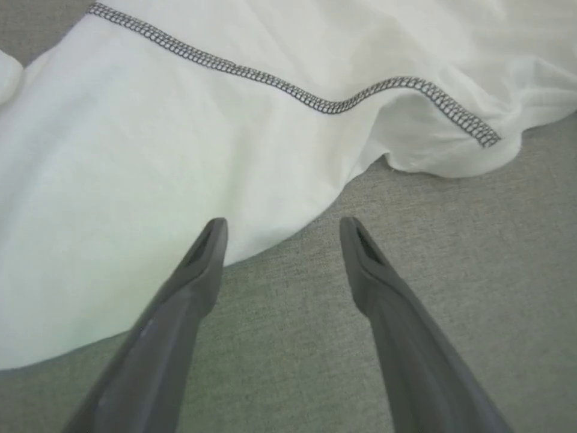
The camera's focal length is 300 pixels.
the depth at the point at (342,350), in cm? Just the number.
13.4

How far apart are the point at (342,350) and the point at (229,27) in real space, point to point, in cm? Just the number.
17.5

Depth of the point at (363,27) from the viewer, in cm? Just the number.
17.3

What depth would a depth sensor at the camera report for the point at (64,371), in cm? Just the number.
11.4

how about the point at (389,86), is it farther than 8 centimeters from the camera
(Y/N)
Y

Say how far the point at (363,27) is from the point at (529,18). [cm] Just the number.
12.0

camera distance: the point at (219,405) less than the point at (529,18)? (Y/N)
Y

